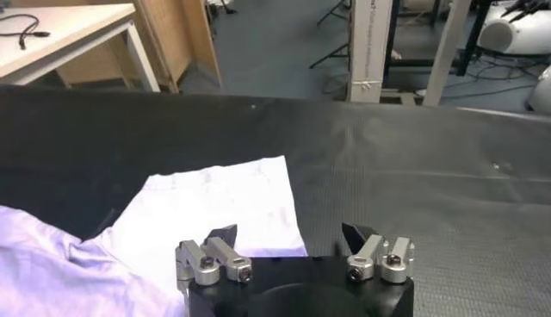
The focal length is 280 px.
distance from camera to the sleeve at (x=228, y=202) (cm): 28.0
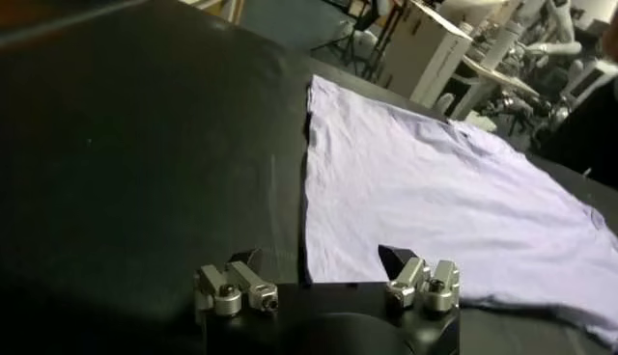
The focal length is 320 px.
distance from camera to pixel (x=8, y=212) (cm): 20.5
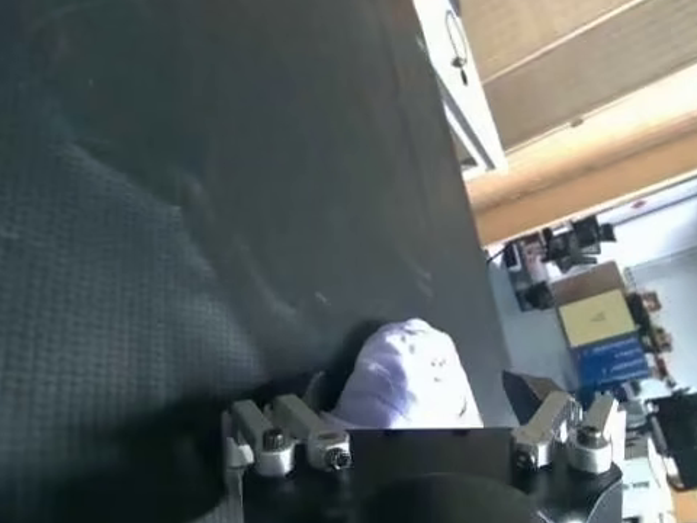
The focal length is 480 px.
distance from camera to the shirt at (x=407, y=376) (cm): 24.6
